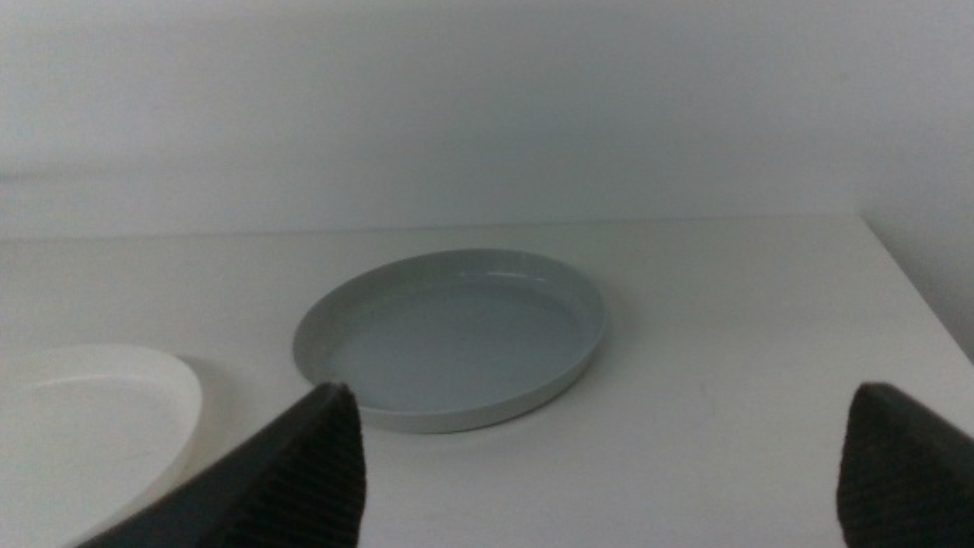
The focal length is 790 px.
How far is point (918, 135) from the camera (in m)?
0.623
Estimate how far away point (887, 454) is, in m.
0.103
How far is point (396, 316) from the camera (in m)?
0.514
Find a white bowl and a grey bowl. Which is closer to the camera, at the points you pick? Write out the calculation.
White bowl: at (70, 426), depth ~ 42.7 cm
Grey bowl: at (452, 335), depth ~ 49.4 cm
Depths: 42.7 < 49.4
Closer to the camera: white bowl
